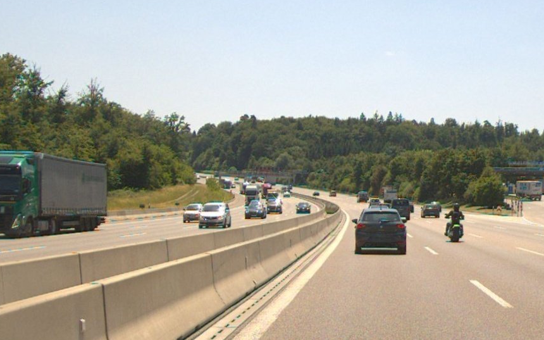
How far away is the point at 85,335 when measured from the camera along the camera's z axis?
8294 mm

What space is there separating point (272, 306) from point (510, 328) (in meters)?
4.59

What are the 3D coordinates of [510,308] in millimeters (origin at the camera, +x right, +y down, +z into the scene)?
(3825, 2121, 16106)

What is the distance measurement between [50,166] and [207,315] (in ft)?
139

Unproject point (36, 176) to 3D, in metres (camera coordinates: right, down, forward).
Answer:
(-11.60, 0.37, 52.59)

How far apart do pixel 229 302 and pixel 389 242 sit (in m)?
16.4

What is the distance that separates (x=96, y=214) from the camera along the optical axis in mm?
63776

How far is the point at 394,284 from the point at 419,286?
27.0 inches

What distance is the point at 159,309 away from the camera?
11.3 m

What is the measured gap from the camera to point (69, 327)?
8074 millimetres

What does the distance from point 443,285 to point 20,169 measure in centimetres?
3484

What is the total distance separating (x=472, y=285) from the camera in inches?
831

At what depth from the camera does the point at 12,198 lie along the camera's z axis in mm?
51291

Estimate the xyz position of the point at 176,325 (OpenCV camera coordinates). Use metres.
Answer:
(-1.07, 1.68, 11.72)

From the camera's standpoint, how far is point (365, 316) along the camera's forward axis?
49.0 ft

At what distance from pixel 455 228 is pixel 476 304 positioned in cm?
2713

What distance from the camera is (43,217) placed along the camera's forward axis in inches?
2101

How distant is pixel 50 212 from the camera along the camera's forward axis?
179ft
